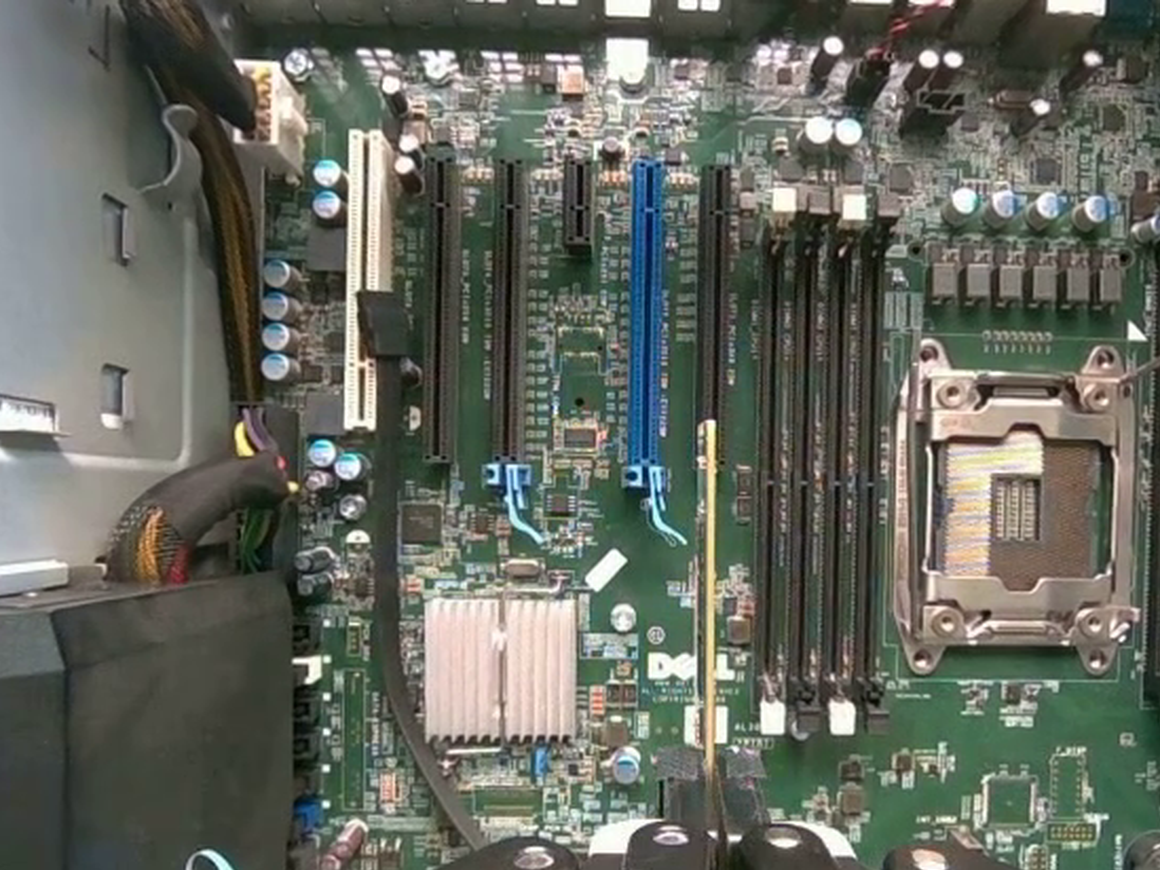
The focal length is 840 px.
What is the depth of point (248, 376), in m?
0.244
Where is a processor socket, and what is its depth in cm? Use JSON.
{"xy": [1017, 463], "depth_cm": 25.5}
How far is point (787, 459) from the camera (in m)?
0.254
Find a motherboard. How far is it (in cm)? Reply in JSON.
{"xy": [795, 474], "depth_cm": 25.4}
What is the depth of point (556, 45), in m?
0.251
